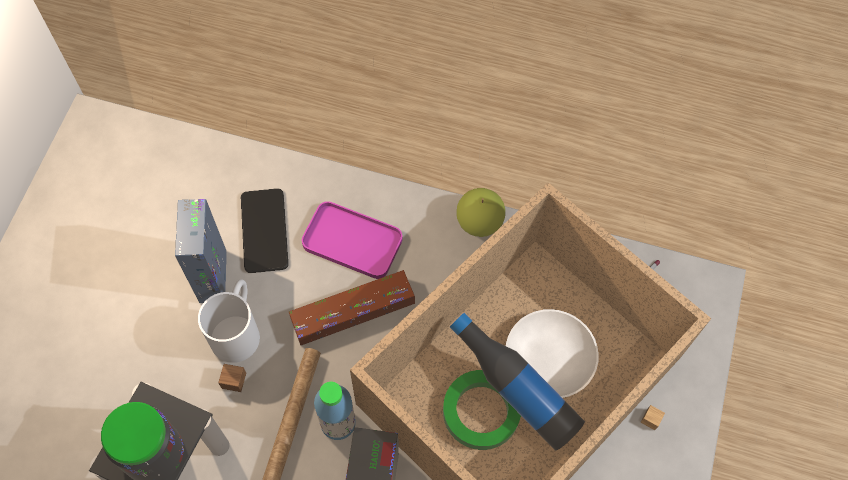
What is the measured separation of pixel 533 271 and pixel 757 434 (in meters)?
0.936

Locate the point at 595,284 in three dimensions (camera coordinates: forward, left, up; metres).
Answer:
(1.554, -0.265, -0.069)

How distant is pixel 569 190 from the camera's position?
2.479 meters

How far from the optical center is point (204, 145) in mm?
1679

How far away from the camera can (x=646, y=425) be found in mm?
1489

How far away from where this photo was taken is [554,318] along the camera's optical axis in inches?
60.45

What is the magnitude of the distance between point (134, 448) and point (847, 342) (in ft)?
5.694

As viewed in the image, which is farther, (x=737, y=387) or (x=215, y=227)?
(x=737, y=387)

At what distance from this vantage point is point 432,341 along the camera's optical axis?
153.8 cm

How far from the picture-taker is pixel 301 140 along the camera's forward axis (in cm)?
252.7

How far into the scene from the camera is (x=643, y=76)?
2623 millimetres

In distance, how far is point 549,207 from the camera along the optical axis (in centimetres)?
149.0

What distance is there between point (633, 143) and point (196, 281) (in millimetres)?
1397

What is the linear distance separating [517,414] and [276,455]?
1.157 feet

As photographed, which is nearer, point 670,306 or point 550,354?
point 670,306

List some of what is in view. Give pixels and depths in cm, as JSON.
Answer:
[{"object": "bowl", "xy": [556, 349], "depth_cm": 153.1}, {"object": "box", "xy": [352, 307], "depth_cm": 152.6}]

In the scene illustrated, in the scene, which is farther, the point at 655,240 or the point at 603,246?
the point at 655,240

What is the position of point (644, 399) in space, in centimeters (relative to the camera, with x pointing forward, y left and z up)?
(150.7, -33.0, -23.9)
